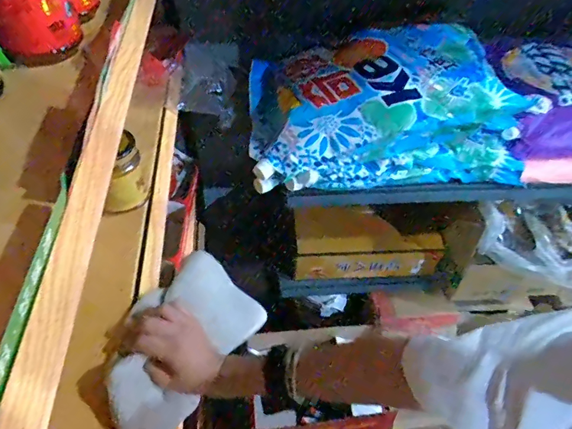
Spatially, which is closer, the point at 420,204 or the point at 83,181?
the point at 83,181

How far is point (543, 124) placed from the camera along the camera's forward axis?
0.872 meters

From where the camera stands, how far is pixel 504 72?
92.0 cm

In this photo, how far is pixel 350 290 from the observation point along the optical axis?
48.28 inches

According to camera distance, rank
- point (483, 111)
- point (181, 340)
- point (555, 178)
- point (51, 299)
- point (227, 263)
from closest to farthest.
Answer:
point (51, 299) < point (181, 340) < point (483, 111) < point (555, 178) < point (227, 263)

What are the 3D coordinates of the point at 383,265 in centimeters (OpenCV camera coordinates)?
(26.7, 14.1, 117.7)

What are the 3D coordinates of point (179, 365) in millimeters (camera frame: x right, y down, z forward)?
(-117, 166, 471)

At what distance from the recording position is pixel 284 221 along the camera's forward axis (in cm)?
105.5

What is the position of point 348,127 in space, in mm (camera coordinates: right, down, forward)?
(120, -164, 813)

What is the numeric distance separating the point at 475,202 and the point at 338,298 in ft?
1.489

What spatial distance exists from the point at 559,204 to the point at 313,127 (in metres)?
0.643

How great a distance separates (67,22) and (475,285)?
116.6 cm

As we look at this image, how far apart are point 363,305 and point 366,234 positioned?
0.284 meters

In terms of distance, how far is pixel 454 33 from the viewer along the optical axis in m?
0.892

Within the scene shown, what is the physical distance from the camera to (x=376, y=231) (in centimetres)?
108.2

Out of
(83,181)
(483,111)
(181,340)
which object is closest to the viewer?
(83,181)

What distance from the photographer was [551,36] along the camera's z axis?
0.963 metres

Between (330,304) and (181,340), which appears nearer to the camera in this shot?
(181,340)

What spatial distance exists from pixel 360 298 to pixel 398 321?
14.9 cm

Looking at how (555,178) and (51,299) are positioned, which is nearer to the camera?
(51,299)

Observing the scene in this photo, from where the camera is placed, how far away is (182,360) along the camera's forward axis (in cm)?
47.1

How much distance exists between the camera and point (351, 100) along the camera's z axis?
2.720ft

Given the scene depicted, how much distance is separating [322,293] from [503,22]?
78.6cm
